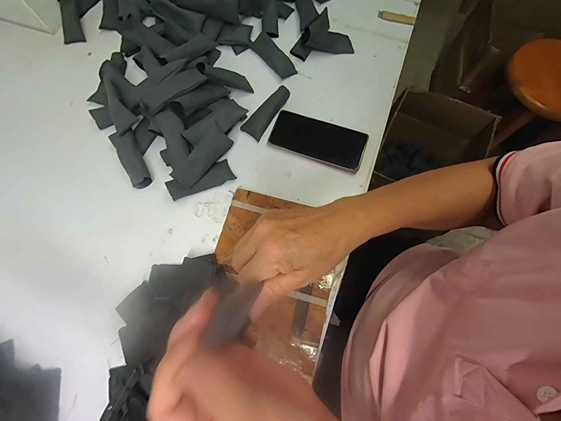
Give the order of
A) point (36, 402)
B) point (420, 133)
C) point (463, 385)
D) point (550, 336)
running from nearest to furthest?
point (550, 336), point (463, 385), point (36, 402), point (420, 133)

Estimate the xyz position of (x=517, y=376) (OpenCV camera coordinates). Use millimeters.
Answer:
(163, 114, 185)

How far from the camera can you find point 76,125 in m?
0.490

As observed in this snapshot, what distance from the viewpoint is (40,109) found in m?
0.495

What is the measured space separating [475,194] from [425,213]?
5.7 cm

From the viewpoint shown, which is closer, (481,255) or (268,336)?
(481,255)

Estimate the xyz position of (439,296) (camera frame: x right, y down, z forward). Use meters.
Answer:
(0.167, 0.091, 0.284)

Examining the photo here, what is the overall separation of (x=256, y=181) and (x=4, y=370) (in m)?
0.421

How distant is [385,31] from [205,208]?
505 mm

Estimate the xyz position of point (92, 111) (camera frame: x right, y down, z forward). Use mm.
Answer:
(-330, -173, 471)

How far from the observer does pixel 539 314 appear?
19.4cm

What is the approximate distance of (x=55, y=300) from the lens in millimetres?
393

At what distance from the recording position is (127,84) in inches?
18.37

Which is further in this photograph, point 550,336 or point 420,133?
point 420,133

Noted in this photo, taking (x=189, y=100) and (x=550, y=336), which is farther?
(x=189, y=100)

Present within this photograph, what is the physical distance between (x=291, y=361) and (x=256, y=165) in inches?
11.84

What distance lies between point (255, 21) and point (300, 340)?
607 mm

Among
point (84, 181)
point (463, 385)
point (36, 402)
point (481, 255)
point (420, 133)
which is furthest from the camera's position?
point (420, 133)

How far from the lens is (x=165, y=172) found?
45.0 centimetres

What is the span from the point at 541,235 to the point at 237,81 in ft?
1.527

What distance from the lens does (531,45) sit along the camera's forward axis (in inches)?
29.81

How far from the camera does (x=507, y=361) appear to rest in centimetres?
18.9

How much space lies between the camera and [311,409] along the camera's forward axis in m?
0.165
